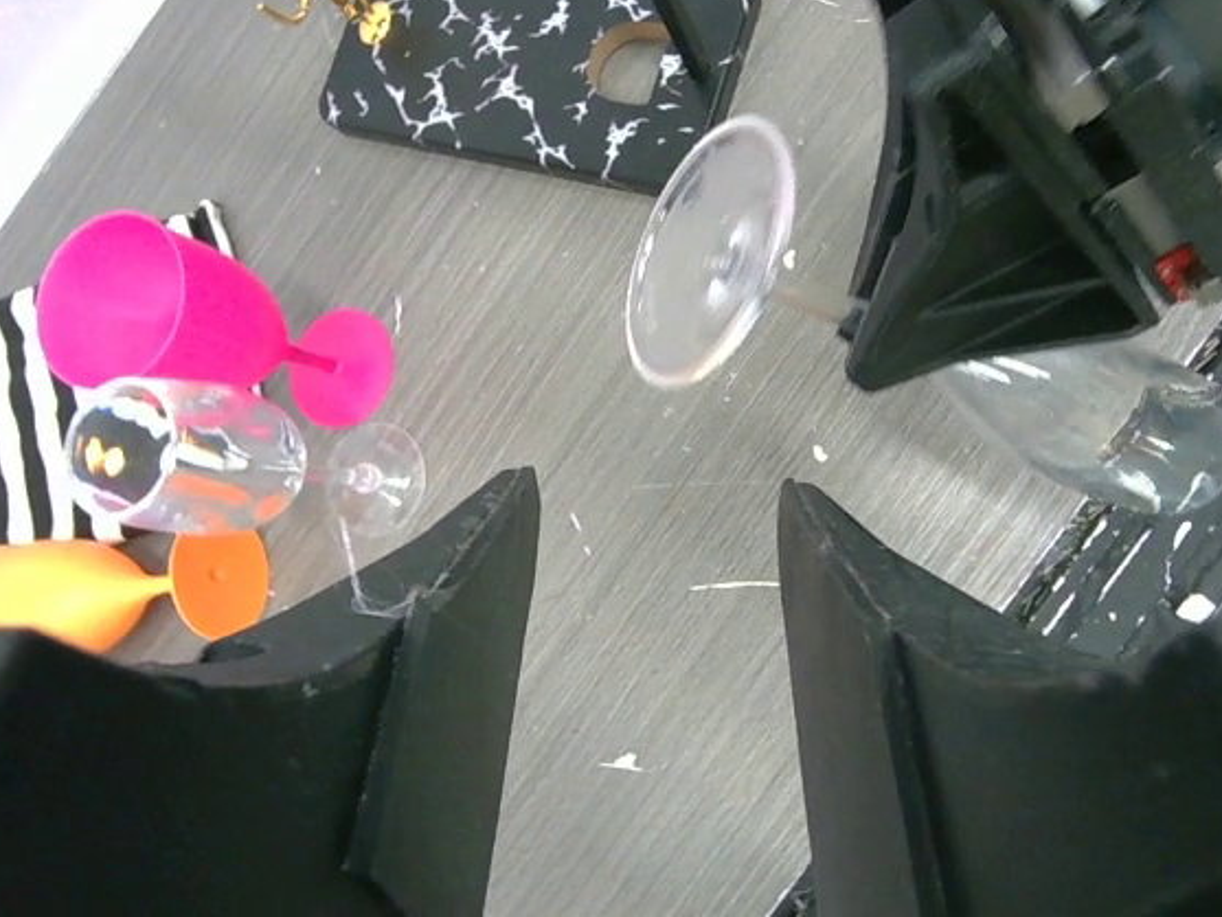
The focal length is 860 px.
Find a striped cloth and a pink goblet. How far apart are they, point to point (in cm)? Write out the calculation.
Striped cloth: at (20, 406), depth ≈ 59.0 cm
Pink goblet: at (137, 301), depth ≈ 41.7 cm
Offset across the image ≈ 19.7 cm
Depth offset = 59.0 − 41.7 = 17.3 cm
Total distance = √(offset across the image² + depth offset²) = √(19.7² + 17.3²) = 26.2 cm
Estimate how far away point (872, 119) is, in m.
0.47
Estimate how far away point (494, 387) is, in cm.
50.1
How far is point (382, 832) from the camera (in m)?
0.07
